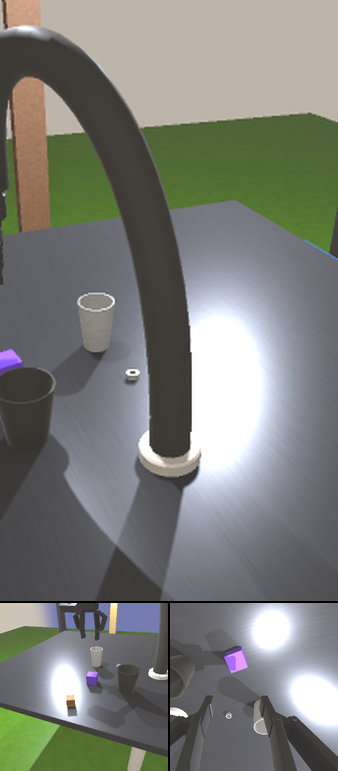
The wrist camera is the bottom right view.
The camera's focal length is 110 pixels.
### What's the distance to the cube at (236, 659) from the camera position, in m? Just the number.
0.260

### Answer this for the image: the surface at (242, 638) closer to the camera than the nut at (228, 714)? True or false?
True

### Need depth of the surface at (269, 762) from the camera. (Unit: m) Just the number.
0.591

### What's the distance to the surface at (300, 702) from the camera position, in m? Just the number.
0.401

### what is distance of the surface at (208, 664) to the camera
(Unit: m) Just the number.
0.301

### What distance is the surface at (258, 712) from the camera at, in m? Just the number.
0.324

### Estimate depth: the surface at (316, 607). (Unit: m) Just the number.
0.265

